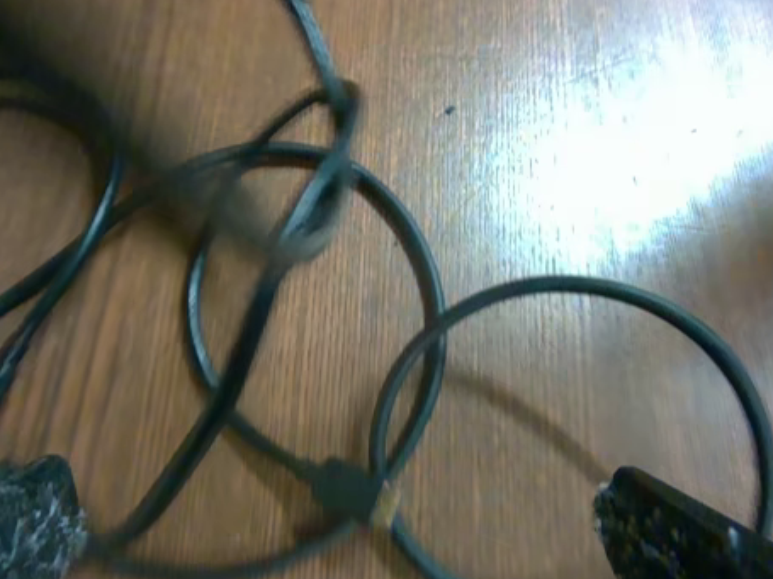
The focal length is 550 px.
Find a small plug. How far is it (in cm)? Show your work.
Location: (355, 496)
Edges: (308, 478), (397, 507)
Apparent size = sqrt((397 - 308)^2 + (507 - 478)^2) = 94 px
Actual size ≈ 3.1 cm
Depth = focal length * actual size / apparent size = 550 * 3.1 / 94 = 18.1 cm
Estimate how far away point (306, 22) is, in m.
0.254
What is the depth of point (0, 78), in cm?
24.6
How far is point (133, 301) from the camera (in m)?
0.210
